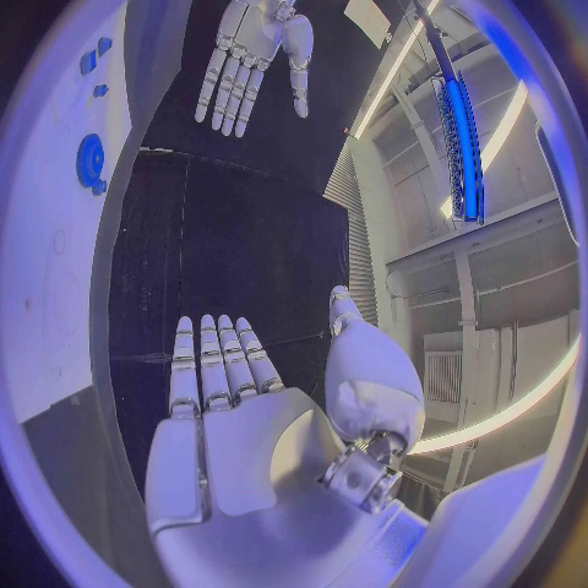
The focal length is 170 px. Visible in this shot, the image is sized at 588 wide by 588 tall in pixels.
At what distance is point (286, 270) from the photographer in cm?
94.2

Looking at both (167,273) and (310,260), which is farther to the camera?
(310,260)

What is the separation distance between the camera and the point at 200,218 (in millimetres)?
701

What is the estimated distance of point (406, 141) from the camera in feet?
5.899

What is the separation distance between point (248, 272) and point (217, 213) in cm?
28.8

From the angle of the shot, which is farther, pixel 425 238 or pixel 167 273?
pixel 425 238

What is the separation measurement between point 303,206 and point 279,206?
0.595 feet

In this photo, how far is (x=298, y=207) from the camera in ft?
3.317

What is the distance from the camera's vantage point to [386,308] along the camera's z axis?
1656 mm

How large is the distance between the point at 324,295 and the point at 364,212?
1.111m

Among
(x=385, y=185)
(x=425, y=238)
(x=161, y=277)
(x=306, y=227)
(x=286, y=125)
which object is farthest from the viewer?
(x=385, y=185)

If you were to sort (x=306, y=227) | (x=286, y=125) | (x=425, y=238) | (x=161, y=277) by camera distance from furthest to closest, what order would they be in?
(x=425, y=238)
(x=306, y=227)
(x=286, y=125)
(x=161, y=277)

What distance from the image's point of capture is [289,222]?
0.970 metres

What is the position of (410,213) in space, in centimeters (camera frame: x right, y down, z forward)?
(187.4, -96.9, 199.4)

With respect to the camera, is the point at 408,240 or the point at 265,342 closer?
the point at 265,342

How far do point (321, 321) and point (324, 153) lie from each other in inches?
34.84

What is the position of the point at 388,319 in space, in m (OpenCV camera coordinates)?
(1.144, 0.236, 1.660)

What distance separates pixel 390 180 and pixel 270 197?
2539 mm

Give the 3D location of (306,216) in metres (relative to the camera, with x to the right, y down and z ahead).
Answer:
(0.126, -0.408, 1.045)

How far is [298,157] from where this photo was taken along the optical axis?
35.05 inches

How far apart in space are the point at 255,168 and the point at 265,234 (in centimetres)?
34.3

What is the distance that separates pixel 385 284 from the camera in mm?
1694

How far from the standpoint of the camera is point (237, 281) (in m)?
0.793
